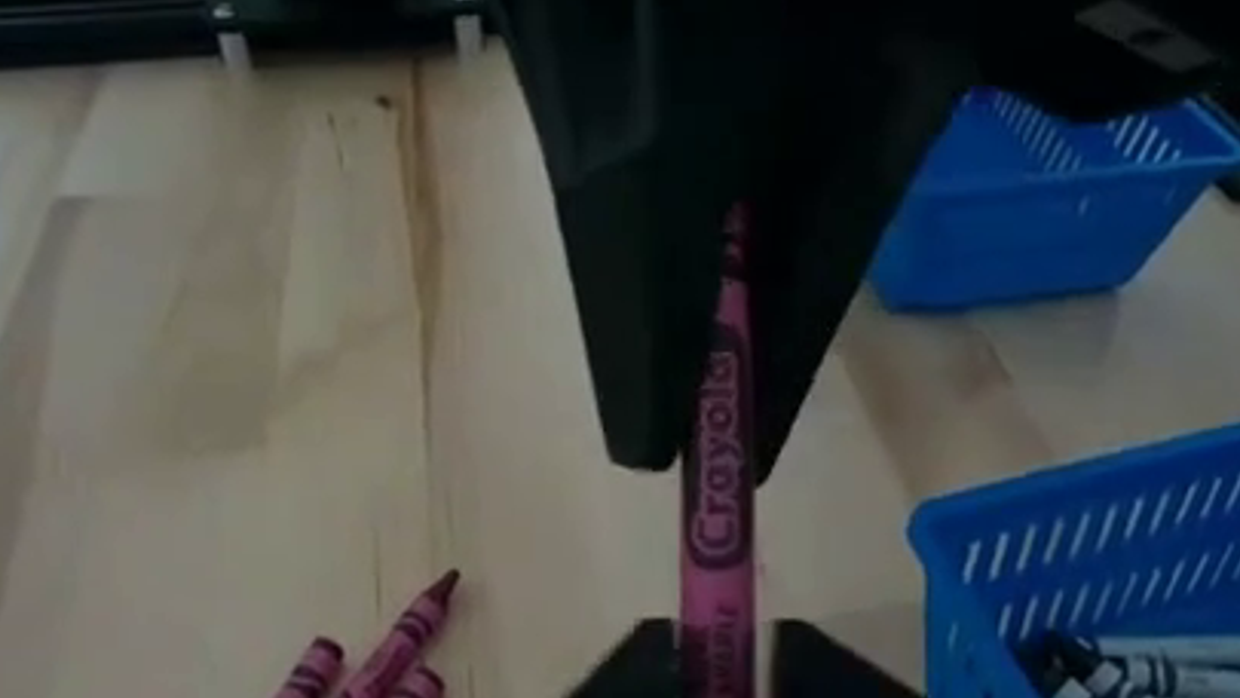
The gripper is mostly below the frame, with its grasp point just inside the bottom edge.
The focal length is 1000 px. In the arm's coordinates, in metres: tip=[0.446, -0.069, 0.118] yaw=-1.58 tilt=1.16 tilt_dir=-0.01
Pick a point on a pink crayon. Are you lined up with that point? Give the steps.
Pink crayon: at (717, 521)
Spot straight below the gripper: (731, 671)
Gap right in the picture ≈ -0.001 m
Gap up in the picture ≈ 0.009 m
Picture right, in the arm's axes = (cos(yaw), sin(yaw)) = (cos(-1.58), sin(-1.58)) = (-0.009, -1.000)
Picture up, in the arm's axes = (-sin(yaw), cos(yaw)) = (1.000, -0.009)
Move = gap right × picture right + gap up × picture up = -0.001 × (-0.009, -1.000) + 0.009 × (1.000, -0.009) = (0.009, 0.001) m
New position = tip + move = (0.446, -0.069) + (0.009, 0.001) = (0.455, -0.068) m
Length of the move = √(0.009² + 0.001²) = 0.009 m
Lined up (within 0.02 m)? 0.009 < 0.02, so yes
